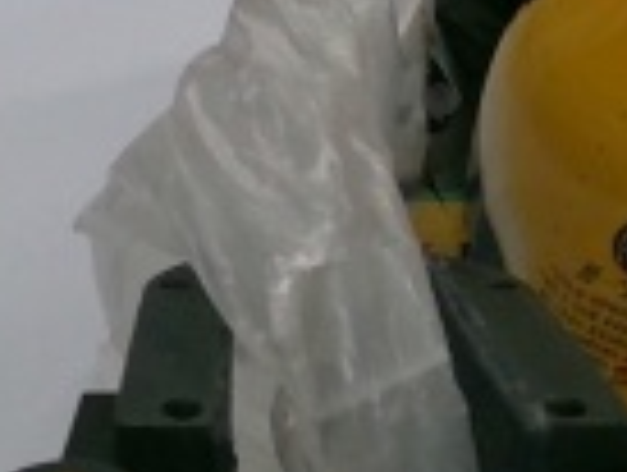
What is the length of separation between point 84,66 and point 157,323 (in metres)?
0.260

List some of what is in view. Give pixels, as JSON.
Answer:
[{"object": "film", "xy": [286, 148]}]

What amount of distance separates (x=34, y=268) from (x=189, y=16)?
0.144 meters

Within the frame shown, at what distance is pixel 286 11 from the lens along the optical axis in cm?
14.5

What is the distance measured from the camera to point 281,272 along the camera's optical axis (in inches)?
3.79

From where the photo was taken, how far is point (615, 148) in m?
0.129

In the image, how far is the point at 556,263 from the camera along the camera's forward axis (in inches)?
5.54

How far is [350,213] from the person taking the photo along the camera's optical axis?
0.342 ft

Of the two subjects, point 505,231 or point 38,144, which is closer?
point 505,231

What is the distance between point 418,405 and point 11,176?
0.226 m

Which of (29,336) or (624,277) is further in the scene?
(29,336)

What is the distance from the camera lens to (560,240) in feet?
0.454

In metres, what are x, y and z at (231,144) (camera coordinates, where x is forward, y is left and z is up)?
(0.115, 0.010, 0.010)

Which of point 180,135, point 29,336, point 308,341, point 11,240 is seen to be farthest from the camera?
point 11,240

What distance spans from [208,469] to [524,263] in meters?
0.081

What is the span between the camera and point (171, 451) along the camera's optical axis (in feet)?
0.252

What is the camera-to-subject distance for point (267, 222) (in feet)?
0.337

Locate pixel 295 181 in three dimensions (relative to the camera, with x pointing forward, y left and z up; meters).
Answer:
(0.109, 0.002, 0.006)
